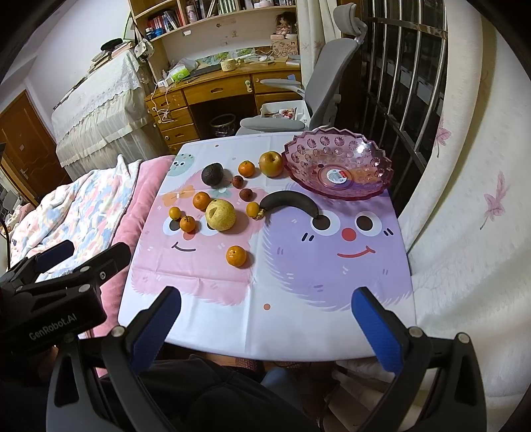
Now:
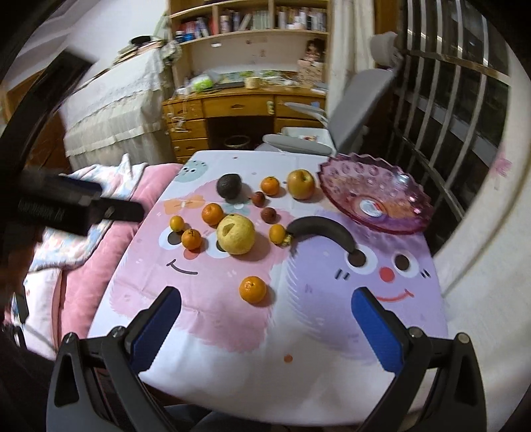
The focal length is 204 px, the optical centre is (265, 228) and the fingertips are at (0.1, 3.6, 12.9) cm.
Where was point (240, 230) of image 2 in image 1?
[221, 212]
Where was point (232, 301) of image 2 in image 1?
[223, 267]
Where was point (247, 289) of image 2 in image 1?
[231, 256]
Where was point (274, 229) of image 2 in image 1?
[250, 206]
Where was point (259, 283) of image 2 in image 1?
[239, 251]
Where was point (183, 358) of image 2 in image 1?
[192, 316]
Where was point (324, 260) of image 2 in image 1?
[292, 226]
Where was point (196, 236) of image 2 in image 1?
[191, 221]
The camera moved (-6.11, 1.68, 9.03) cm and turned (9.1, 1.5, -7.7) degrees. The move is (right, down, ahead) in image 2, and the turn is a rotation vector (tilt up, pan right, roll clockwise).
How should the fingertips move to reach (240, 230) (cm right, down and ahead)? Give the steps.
Match in image 1: (221, 212)
Lens distortion: small
Without the rotation = (221, 212) rotated by (-9.1, -1.5, 7.7) degrees = (216, 238)
Shift in x = 216 - 240 = -24 px
Pixels from centre = 216 - 265 = -49 px
Depth = (focal length * move right - pixels from centre * move ahead) / shift = (204 * (-6.11) - (-49) * 9.03) / (-24) = (-1246.44 - (-442.47)) / (-24) = -803.97 / (-24) = 33.5 cm
Right of the camera ~ -4.3 cm
Down from the camera ~ 0.3 cm
From the fingertips = (right, down, depth) - fingertips = (-4.3, 0.3, 33.5) - (0.1, 3.6, 12.9) = (-4.4, -3.3, 20.6) cm
Would closing now pinch that exact spot? no
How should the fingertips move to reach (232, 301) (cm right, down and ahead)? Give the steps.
Match in image 1: (223, 267)
Lens distortion: small
Without the rotation = (223, 267) rotated by (-9.1, -1.5, 7.7) degrees = (208, 295)
Shift in x = 208 - 232 = -24 px
Pixels from centre = 208 - 265 = -57 px
Depth = (focal length * move right - pixels from centre * move ahead) / shift = (204 * (-6.11) - (-57) * 9.03) / (-24) = (-1246.44 - (-514.71)) / (-24) = -731.73 / (-24) = 30.5 cm
Right of the camera ~ -5.3 cm
Down from the camera ~ 11.6 cm
From the fingertips = (right, down, depth) - fingertips = (-5.3, 11.6, 30.5) - (0.1, 3.6, 12.9) = (-5.4, 8.0, 17.6) cm
Would closing now pinch that exact spot? no
